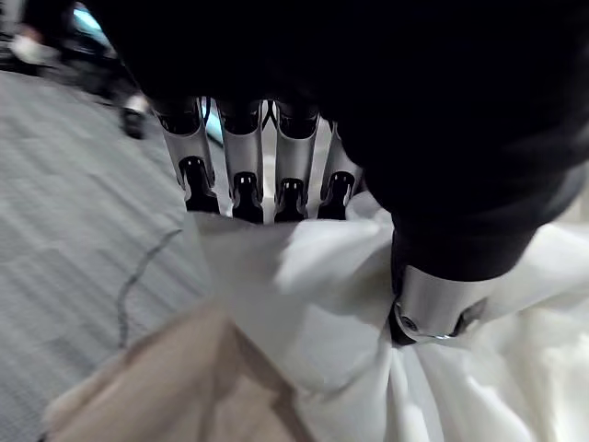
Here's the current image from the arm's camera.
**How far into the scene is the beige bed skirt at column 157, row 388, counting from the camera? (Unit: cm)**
13.3cm

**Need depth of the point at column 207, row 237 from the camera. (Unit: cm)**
12.0cm

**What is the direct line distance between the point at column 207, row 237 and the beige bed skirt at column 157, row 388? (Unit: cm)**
7.8cm

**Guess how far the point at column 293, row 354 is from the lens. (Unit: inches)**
4.2in

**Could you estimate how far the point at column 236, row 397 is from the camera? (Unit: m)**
0.127m

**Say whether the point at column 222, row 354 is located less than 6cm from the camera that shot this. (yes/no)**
No

